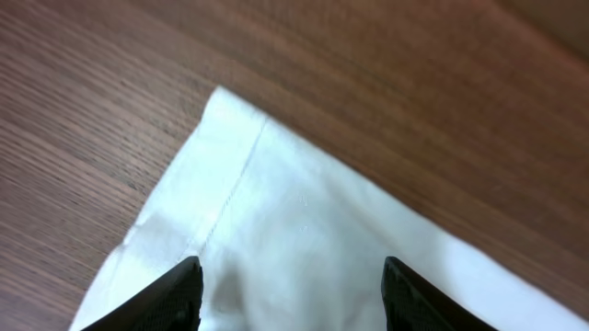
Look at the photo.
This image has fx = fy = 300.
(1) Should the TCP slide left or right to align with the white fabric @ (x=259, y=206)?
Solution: left
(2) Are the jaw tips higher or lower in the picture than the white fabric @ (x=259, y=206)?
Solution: lower
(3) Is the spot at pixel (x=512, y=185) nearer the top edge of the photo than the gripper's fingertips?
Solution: yes
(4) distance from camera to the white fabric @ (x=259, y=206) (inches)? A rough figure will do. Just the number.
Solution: 5
